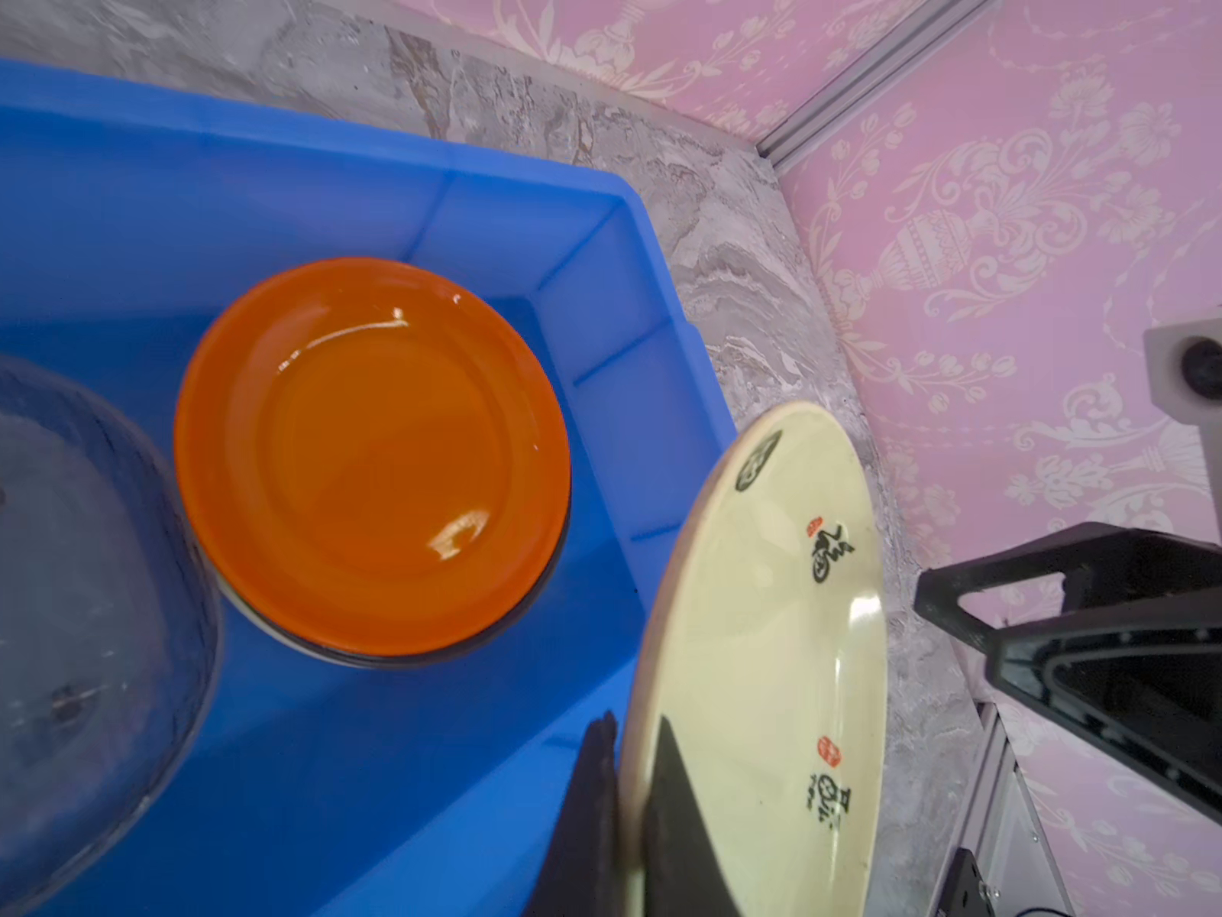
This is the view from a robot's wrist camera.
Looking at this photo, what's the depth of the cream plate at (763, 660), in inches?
Roughly 5.8 in from the viewpoint.
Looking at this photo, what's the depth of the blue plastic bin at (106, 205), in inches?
Roughly 5.8 in from the viewpoint.
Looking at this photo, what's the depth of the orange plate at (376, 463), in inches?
Roughly 8.1 in from the viewpoint.
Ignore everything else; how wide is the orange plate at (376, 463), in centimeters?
Somewhere near 14.7 cm.
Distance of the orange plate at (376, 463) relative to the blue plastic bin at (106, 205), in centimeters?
10.4 cm
